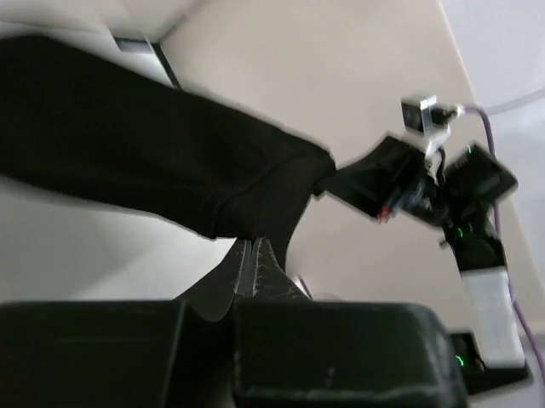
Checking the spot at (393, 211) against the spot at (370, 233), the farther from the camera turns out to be the spot at (370, 233).
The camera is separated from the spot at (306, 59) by 75.9 centimetres.
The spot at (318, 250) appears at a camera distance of 93.1 centimetres.
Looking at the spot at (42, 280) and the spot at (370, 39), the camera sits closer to the spot at (42, 280).
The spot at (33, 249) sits 41.6 centimetres from the camera.
